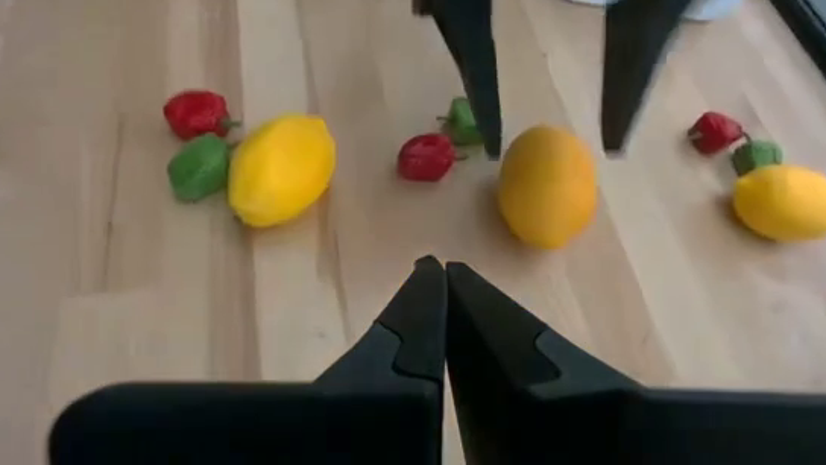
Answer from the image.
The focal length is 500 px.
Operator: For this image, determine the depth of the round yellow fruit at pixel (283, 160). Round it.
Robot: Estimated at 25 cm.
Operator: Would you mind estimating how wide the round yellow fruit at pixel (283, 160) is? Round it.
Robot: Looks like 6 cm.
